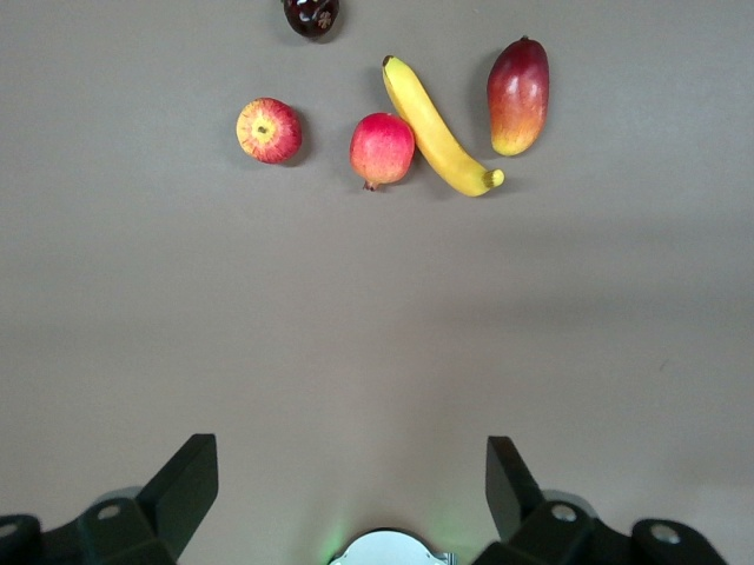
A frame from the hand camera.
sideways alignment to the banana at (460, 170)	9.9 cm right.
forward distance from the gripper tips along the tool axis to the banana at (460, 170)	36.8 cm.
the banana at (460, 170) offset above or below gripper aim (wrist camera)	16.4 cm up.
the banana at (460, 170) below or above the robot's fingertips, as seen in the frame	Above.
